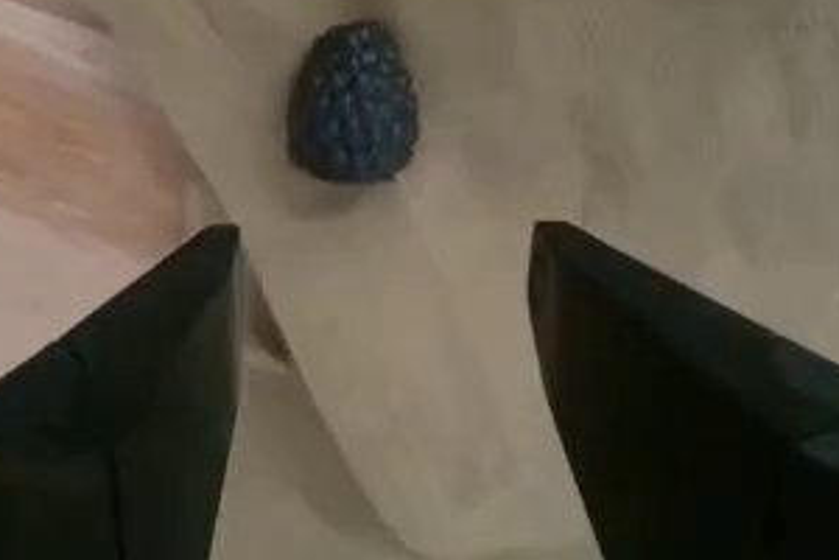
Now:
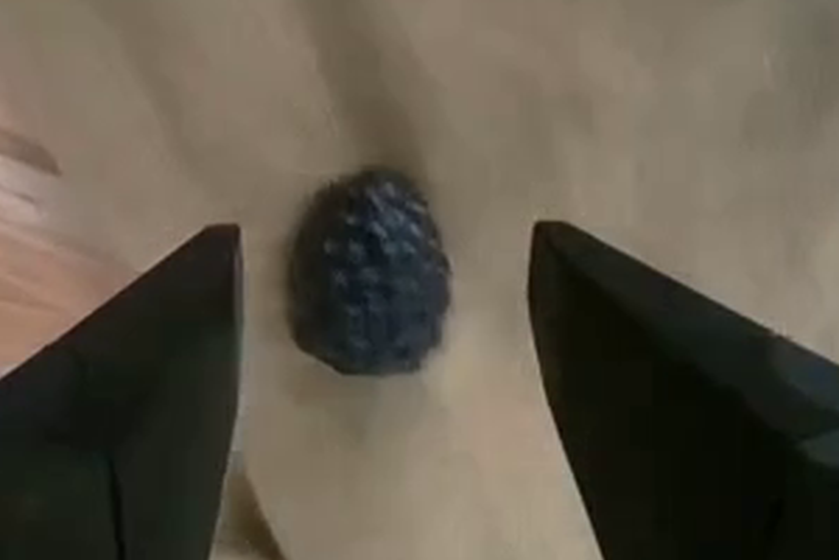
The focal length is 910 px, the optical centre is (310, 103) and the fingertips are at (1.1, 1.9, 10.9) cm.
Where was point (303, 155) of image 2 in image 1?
[297, 6]
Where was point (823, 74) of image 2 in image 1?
out of view
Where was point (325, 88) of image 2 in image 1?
out of view
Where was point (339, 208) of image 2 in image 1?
[326, 49]
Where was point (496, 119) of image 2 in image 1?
out of view
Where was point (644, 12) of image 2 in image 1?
out of view
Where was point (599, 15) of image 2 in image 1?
out of view
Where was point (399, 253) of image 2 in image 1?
[373, 84]
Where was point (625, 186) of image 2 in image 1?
[562, 37]
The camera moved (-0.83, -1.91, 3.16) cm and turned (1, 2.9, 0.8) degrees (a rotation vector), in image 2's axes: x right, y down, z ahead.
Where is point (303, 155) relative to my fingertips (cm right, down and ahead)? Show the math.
In image 1: (297, 6)
Lens distortion: small
Without the rotation = (297, 6) rotated by (-1, -2.9, -0.8) degrees = (250, 22)
Parallax in y = 22 − 155 = -133 px
Pixels from centre = 22 − 103 = -81 px
Depth = (focal length × move down − pixels from centre × move ahead) / parallax = (910 × (-1.91) − (-81) × 3.16) / (-133) = (-1738.1 − (-255.96)) / (-133) = -1482.14 / (-133) = 11.1 cm
Right of the camera = (x − centre x) × depth / focal length = (303 − 310) × 11.1 / 910 = -0.1 cm
Down from the camera = (y − centre y) × depth / focal length = (155 − 103) × 11.1 / 910 = 0.6 cm
From the fingertips = (right, down, depth) − fingertips = (-0.1, 0.6, 11.1) − (1.1, 1.9, 10.9) = (-1.2, -1.3, 0.2) cm
Would closing now pinch that exact spot? maybe
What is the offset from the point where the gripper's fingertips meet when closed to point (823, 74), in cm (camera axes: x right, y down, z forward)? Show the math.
In image 1: out of view, so can't triangulate
Estimated depth ≈ 11.3 cm
Right of the camera = (x − centre x) × depth / focal length = (823 − 310) × 11.3 / 910 = 6.4 cm
Down from the camera = (y − centre y) × depth / focal length = (74 − 103) × 11.3 / 910 = -0.4 cm
From the fingertips = (right, down, depth) − fingertips = (6.4, -0.4, 11.3) − (1.1, 1.9, 10.9) = (5.3, -2.3, 0.4) cm
Would closing now pinch that exact spot? no
